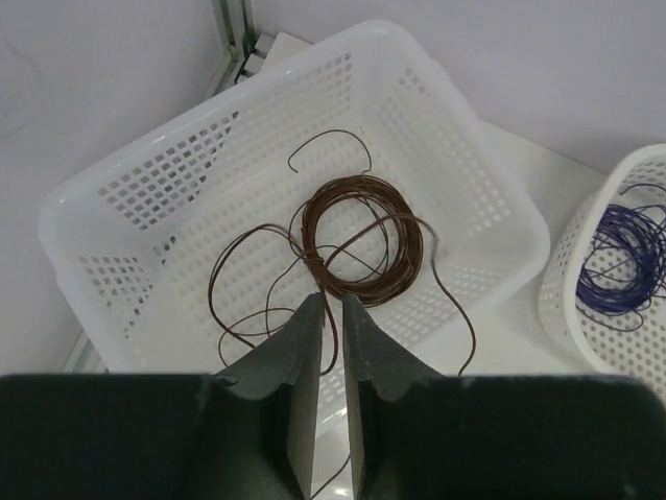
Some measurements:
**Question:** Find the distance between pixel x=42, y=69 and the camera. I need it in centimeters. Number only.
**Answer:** 25.5

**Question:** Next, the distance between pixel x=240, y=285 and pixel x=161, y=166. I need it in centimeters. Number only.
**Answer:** 13.3

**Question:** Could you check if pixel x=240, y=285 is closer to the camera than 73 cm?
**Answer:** yes

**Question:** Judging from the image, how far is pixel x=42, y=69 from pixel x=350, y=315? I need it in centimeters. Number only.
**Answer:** 26.6

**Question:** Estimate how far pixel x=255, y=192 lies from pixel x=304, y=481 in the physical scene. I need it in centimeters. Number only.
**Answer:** 35.6

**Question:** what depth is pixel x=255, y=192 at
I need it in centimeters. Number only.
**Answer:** 42.3

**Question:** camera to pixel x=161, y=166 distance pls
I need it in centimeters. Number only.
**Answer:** 34.7

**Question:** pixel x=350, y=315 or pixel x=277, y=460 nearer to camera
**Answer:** pixel x=277, y=460

